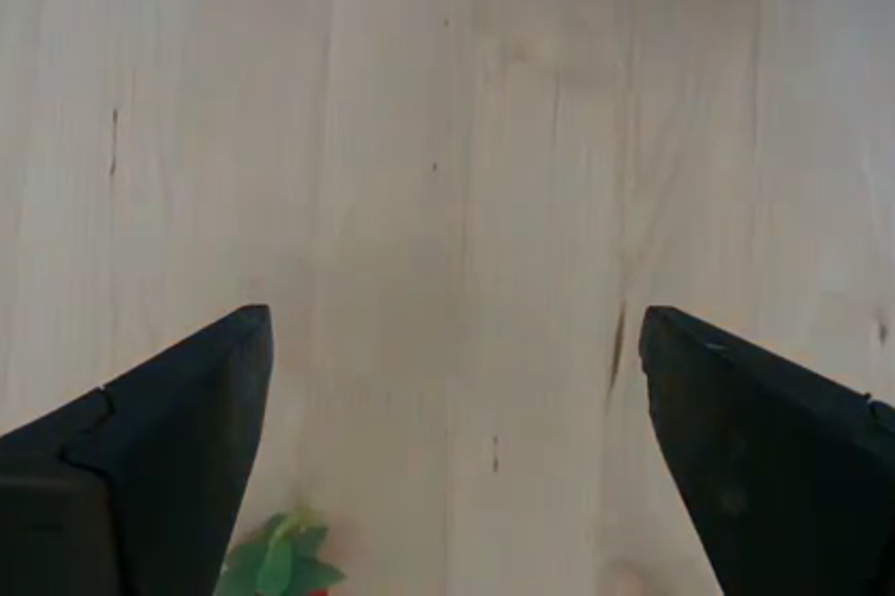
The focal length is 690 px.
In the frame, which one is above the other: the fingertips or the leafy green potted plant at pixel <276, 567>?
The fingertips

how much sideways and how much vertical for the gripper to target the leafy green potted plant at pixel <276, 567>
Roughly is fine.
Left: 4cm and down: 11cm

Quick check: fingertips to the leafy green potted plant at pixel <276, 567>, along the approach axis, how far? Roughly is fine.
6cm

